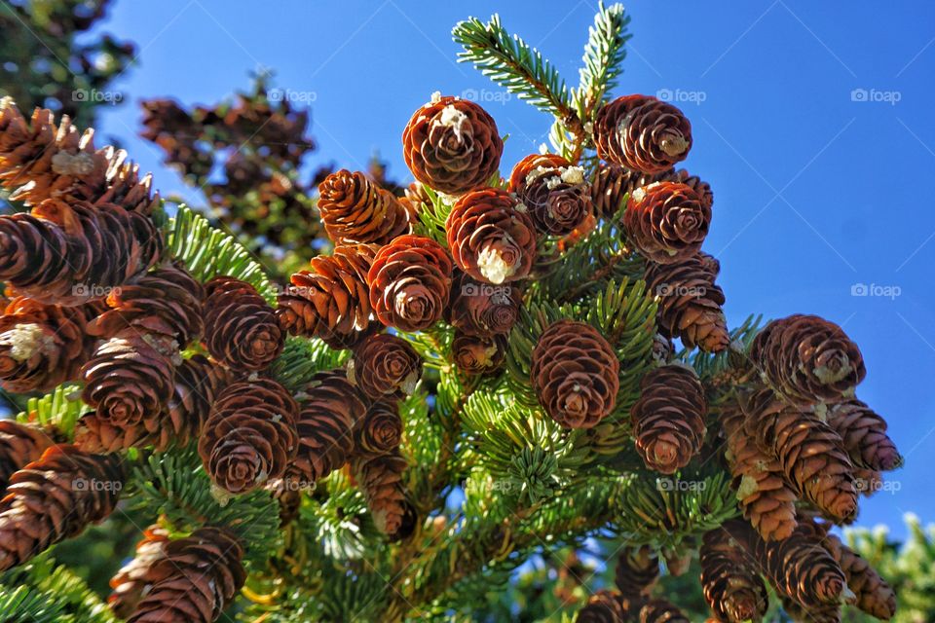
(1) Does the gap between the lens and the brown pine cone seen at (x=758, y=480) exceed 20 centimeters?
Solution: Yes
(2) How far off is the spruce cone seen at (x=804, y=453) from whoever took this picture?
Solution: About 39.5 centimeters
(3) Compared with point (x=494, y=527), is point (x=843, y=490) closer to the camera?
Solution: Yes
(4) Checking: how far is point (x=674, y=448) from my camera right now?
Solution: About 39.0 centimeters
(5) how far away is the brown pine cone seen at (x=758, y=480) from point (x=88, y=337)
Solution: About 22.6 centimeters
